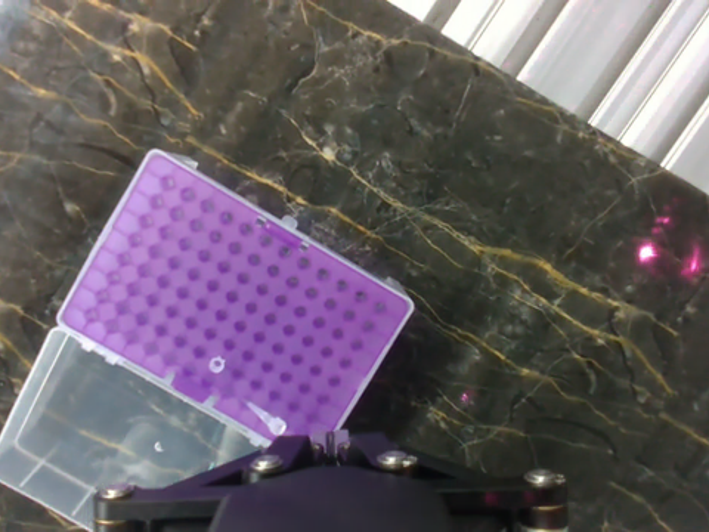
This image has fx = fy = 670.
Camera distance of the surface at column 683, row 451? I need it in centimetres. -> 32.8 centimetres
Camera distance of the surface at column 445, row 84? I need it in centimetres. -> 30.3 centimetres
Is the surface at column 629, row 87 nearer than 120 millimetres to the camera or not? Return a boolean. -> false
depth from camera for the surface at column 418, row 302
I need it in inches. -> 12.5 inches
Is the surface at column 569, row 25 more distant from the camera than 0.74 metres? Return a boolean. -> false
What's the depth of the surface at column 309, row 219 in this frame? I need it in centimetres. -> 31.0 centimetres
